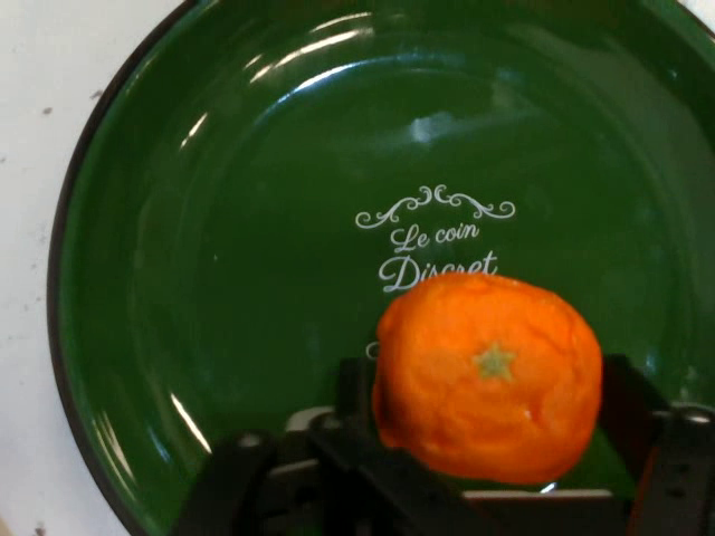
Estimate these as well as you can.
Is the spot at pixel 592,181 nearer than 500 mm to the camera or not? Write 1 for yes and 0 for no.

1

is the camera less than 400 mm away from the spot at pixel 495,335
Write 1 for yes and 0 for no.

1

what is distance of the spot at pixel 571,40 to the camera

232 mm

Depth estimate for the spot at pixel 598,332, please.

220 mm

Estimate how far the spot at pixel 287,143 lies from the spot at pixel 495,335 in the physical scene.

104 mm

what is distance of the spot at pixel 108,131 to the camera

210 mm

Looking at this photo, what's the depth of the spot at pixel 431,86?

239 mm

